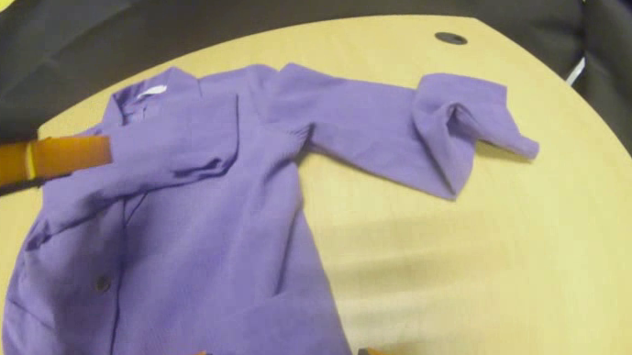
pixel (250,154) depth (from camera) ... 10.6 inches
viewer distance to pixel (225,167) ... 10.6 inches
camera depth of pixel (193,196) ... 10.2 inches
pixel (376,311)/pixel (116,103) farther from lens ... pixel (116,103)
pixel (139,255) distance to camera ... 8.8 inches
